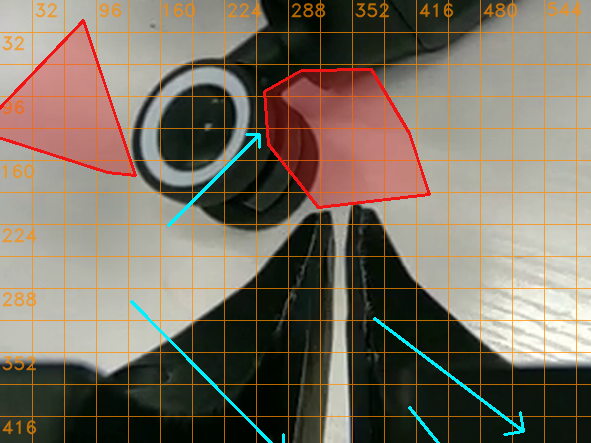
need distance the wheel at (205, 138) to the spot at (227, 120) ~0.4 inches.
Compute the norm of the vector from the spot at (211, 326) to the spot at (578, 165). ~7.5 inches.
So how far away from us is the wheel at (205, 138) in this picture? ~11.2 inches.
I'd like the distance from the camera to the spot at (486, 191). ~10.5 inches.
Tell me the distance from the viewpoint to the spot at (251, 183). ~11.3 inches.
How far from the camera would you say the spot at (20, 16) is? ~18.1 inches.
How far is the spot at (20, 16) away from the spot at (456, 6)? ~11.4 inches.
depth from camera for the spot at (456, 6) ~10.7 inches.
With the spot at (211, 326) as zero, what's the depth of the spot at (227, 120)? ~7.3 inches.
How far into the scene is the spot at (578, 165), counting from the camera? ~10.0 inches.
